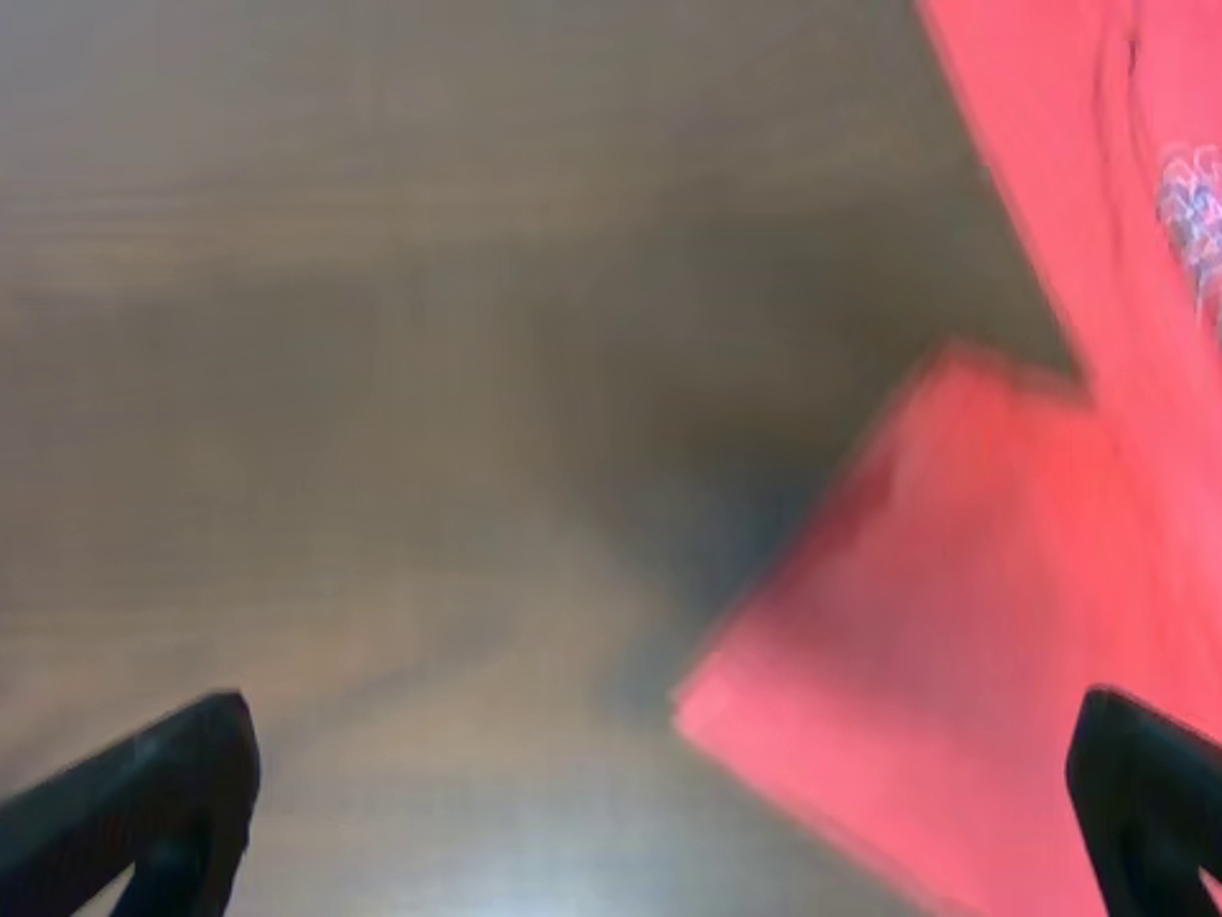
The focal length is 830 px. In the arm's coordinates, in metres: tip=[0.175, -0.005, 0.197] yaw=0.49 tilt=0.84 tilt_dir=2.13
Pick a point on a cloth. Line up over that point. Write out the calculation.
Cloth: at (1187, 536)
Spot straight below the gripper: (703, 796)
Offset right in the image ≈ 0.181 m
Offset up in the image ≈ 0.091 m
Image right, in the arm's axes = (cos(yaw), sin(yaw)) = (cos(0.49), sin(0.49)) = (0.882, 0.471)
Image up, in the arm's axes = (-sin(yaw), cos(yaw)) = (-0.471, 0.882)
Move = offset right × image right + offset up × image up = 0.181 × (0.882, 0.471) + 0.091 × (-0.471, 0.882) = (0.117, 0.166) m
New position = tip + move = (0.175, -0.005) + (0.117, 0.166) = (0.292, 0.161) m
Distance to move = √(0.117² + 0.166²) = 0.203 m
Lined up already (within 0.02 m)? 0.203 ≥ 0.02, so no
